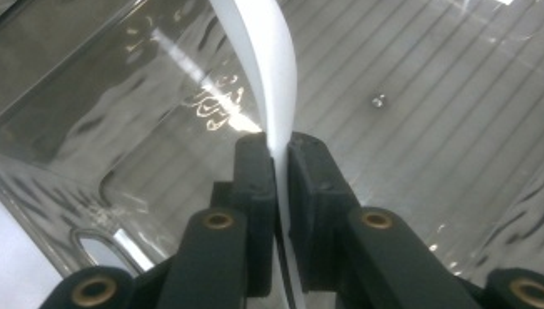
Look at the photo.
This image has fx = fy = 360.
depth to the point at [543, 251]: 5 in
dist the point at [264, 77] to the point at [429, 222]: 5 in
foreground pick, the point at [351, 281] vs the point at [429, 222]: the point at [351, 281]
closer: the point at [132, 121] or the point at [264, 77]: the point at [264, 77]
